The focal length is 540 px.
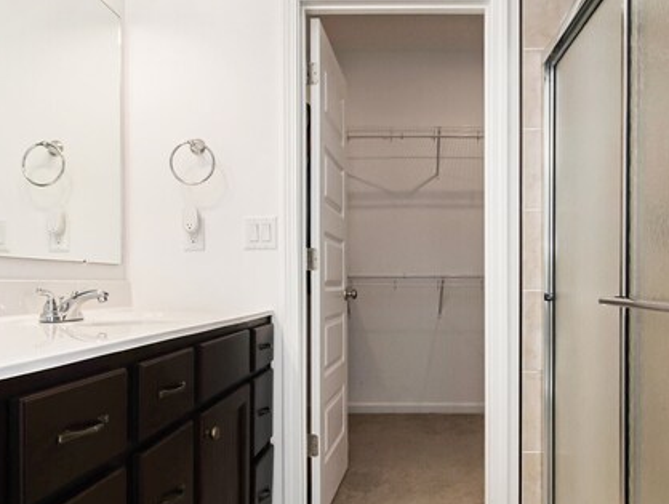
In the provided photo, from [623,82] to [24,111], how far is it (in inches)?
61.3

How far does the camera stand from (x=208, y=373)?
4.27ft

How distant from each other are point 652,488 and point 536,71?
1.41 metres

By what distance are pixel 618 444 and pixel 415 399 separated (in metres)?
2.76

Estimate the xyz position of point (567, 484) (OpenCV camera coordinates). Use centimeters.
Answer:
(71, 71, 153)

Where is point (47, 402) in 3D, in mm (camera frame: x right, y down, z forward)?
(-371, 198, 730)

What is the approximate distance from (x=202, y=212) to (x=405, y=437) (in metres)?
1.98

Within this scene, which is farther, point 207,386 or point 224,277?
point 224,277

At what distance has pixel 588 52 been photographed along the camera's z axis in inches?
56.8

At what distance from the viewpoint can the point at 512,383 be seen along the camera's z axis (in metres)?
1.79

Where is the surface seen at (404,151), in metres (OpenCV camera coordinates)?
(0.52, -0.72, 3.92)

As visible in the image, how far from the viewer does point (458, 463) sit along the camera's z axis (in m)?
2.68

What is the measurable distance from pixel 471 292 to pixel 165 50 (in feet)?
8.52

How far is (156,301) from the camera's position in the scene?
1992 mm

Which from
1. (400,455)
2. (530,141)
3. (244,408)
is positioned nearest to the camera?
(244,408)

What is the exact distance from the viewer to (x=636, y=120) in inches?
43.1

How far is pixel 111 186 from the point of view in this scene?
1.96 meters

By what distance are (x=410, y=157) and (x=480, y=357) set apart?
154cm

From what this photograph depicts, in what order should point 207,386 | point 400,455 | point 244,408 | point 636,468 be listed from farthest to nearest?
1. point 400,455
2. point 244,408
3. point 207,386
4. point 636,468

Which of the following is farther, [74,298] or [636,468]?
[74,298]

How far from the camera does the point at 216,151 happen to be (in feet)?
6.54

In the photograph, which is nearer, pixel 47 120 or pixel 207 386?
pixel 207 386

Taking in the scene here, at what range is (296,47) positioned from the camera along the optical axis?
1968 millimetres
